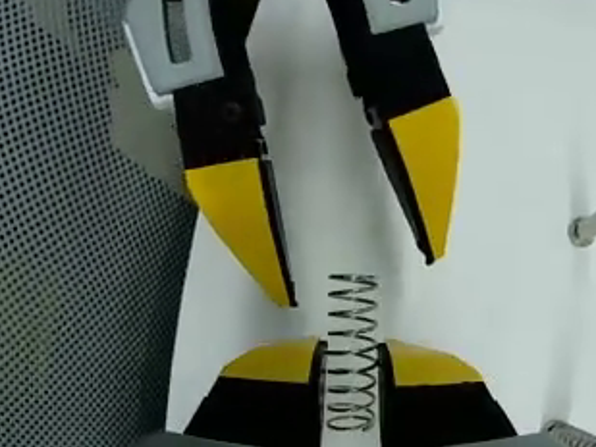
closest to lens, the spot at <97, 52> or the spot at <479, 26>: The spot at <97, 52>.
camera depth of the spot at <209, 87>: 10.4 cm.
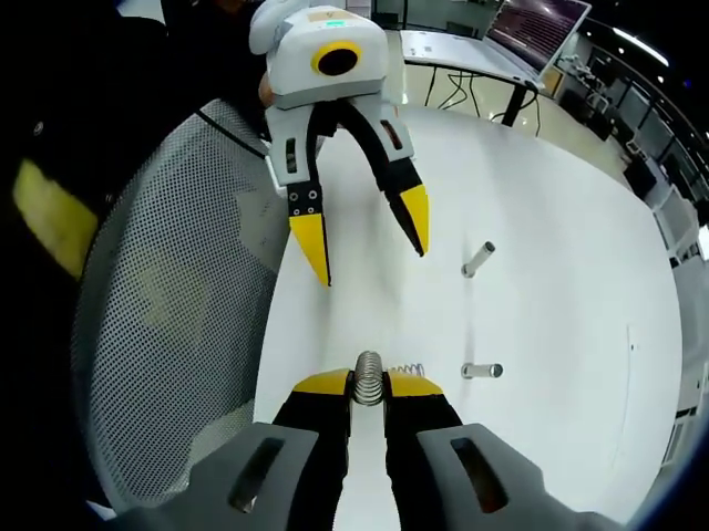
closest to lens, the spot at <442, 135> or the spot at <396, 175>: The spot at <396, 175>.
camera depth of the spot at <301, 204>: 14.0 cm.
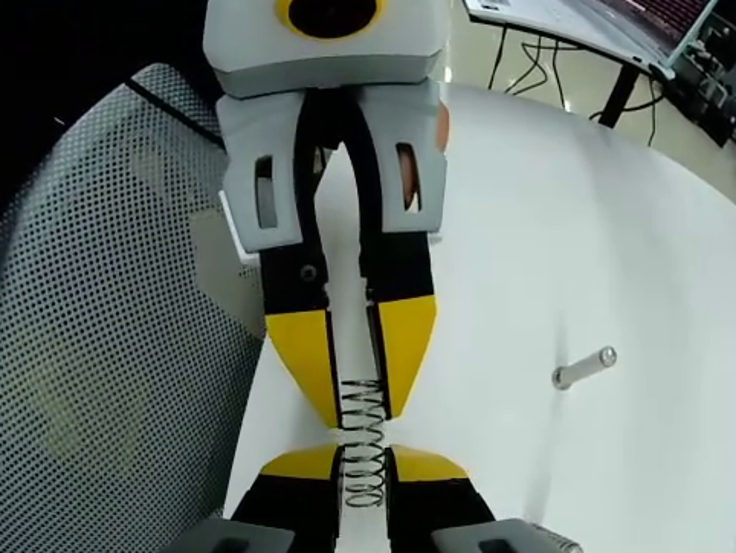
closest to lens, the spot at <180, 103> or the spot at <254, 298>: The spot at <180, 103>.
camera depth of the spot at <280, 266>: 10.7 cm.
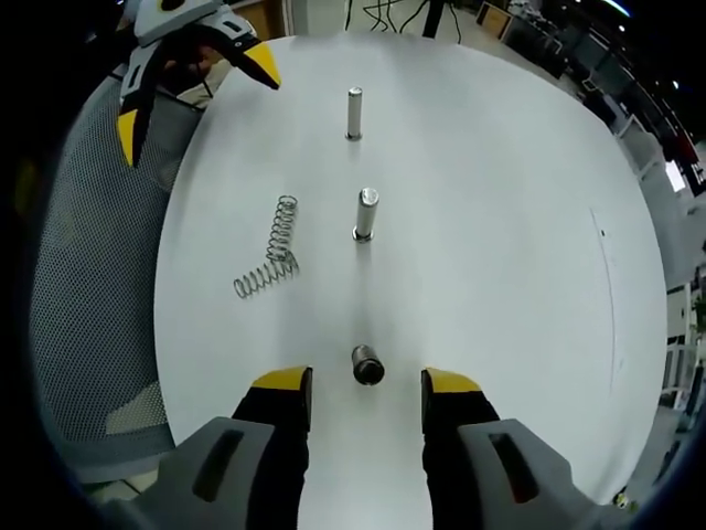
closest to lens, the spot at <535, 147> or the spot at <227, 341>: The spot at <227, 341>.
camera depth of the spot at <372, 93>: 23.3 cm.
